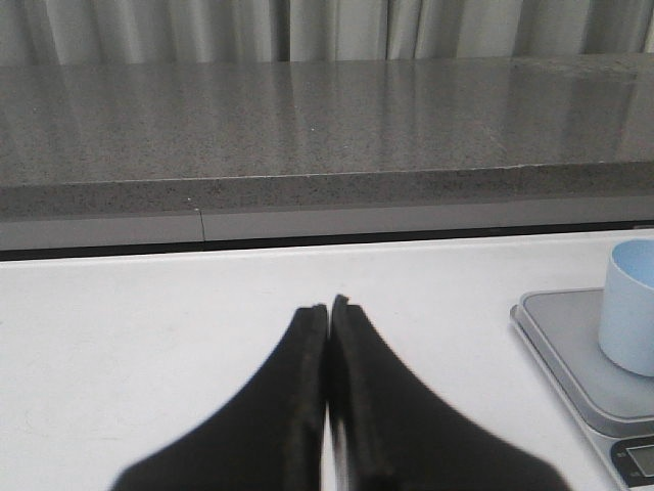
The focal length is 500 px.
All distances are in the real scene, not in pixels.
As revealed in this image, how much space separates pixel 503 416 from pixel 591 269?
255 mm

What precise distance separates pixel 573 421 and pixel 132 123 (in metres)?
0.655

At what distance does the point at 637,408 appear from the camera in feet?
1.153

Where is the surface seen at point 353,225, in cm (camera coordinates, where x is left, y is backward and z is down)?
(-3.0, -60.5, 0.3)

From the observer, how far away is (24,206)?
0.555 m

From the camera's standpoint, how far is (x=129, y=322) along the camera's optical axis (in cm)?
48.8

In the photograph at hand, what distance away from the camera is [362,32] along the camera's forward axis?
1097 millimetres

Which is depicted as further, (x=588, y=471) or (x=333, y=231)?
(x=333, y=231)

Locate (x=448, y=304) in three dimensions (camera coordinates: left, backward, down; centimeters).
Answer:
(-12.2, -50.9, 8.3)

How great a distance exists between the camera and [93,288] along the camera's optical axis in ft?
1.760

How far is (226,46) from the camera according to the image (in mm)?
1119

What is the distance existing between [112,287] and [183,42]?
743 mm

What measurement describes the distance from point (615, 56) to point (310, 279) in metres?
0.972

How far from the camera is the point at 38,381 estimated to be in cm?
42.3

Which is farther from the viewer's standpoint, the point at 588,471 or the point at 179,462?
the point at 588,471

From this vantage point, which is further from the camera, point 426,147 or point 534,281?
point 426,147

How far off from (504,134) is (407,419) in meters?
0.659

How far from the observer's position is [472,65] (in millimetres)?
1054

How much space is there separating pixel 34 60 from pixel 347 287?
97.3 centimetres

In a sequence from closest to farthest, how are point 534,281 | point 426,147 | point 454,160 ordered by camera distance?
1. point 534,281
2. point 454,160
3. point 426,147

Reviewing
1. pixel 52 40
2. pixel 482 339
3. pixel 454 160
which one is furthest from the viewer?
pixel 52 40

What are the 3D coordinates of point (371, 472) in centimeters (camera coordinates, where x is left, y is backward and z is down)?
(-0.5, -6.1, 3.0)

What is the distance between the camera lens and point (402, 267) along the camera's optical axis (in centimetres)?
56.8
